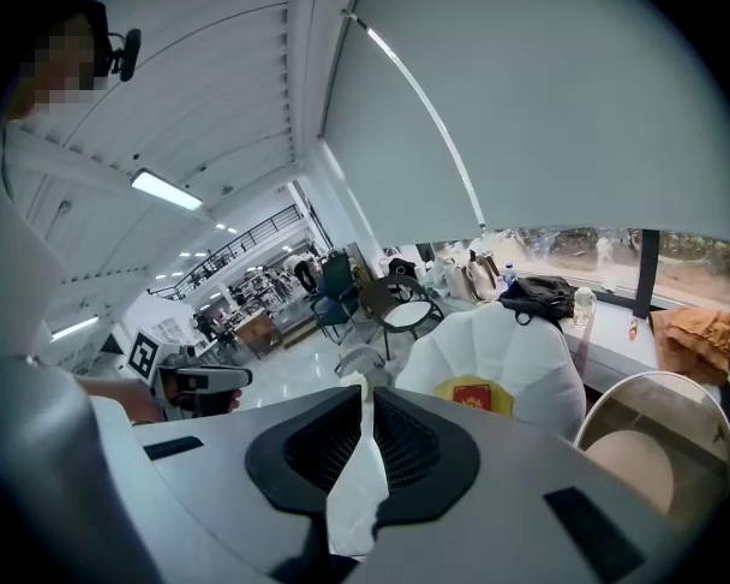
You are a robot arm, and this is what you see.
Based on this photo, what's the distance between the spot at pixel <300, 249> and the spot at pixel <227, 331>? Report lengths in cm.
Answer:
Approx. 241.1 cm.
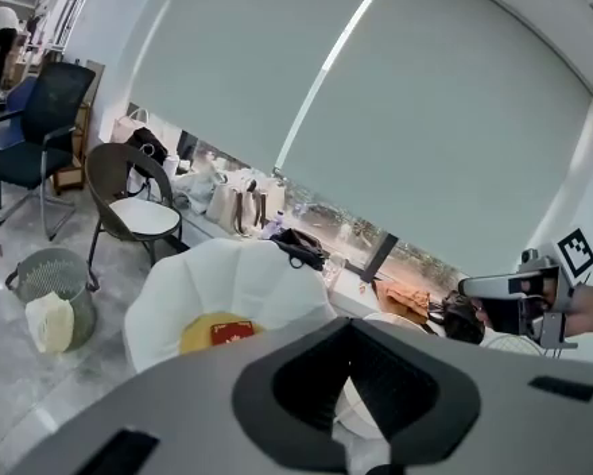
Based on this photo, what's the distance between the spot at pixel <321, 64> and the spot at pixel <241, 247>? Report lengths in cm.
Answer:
Approx. 110.9 cm.
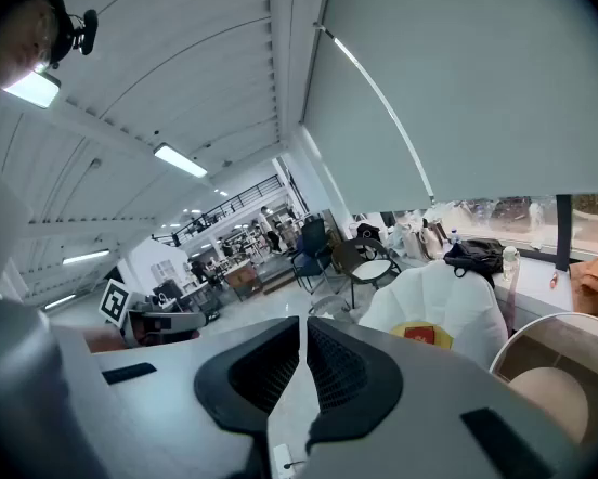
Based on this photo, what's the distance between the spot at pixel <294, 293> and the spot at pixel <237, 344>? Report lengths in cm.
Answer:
Approx. 282.7 cm.
